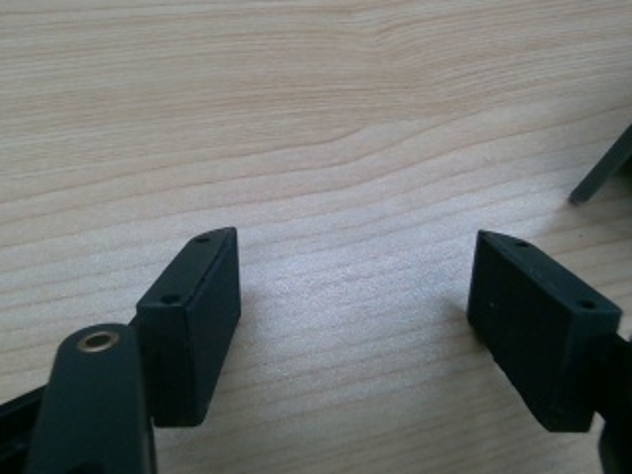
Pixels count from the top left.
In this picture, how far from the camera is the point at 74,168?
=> Approx. 13.2 centimeters.
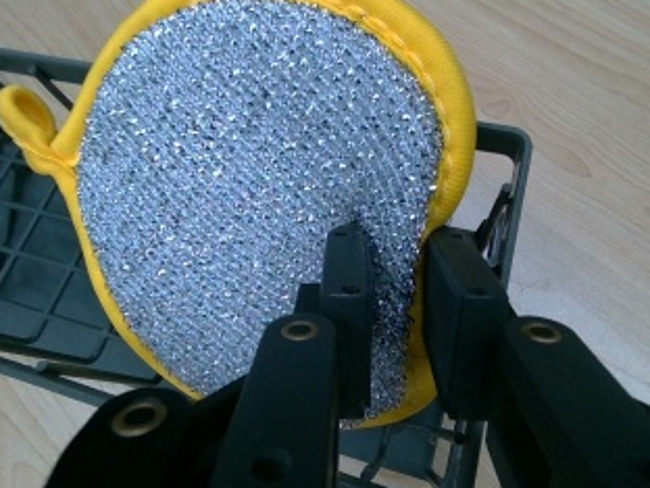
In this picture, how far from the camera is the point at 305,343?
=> Approx. 6.8 centimeters.
